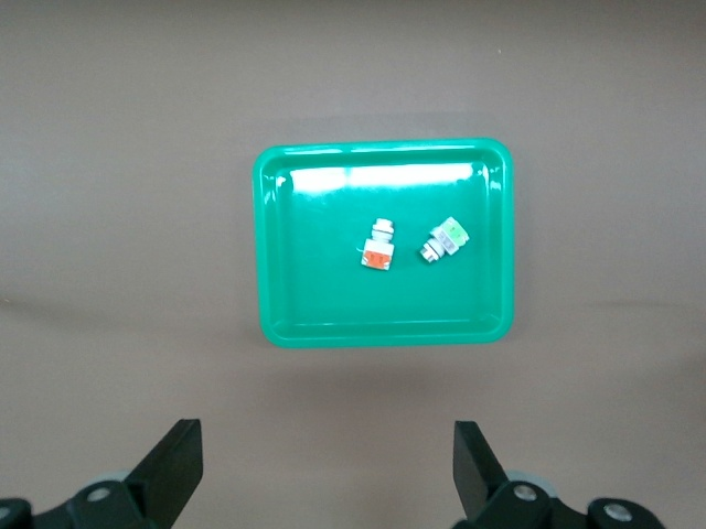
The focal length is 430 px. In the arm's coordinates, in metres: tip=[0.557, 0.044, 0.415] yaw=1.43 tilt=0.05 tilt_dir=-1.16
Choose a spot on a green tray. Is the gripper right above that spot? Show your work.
Green tray: at (320, 195)
Spot straight below the gripper: (362, 279)
Offset right in the picture: about -0.055 m
Offset up in the picture: about 0.114 m
Picture right, in the arm's axes = (cos(yaw), sin(yaw)) = (cos(1.43), sin(1.43)) = (0.140, 0.990)
Picture up, in the arm's axes = (-sin(yaw), cos(yaw)) = (-0.990, 0.140)
Move = offset right * picture right + offset up * picture up = -0.055 * (0.140, 0.990) + 0.114 * (-0.990, 0.140) = (-0.121, -0.038) m
Target = tip + move = (0.557, 0.044) + (-0.121, -0.038) = (0.436, 0.006) m
Length of the move = sqrt((-0.121)^2 + (-0.038)^2) = 0.127 m
Lined up (within 0.02 m)? 0.127 >= 0.02, so no
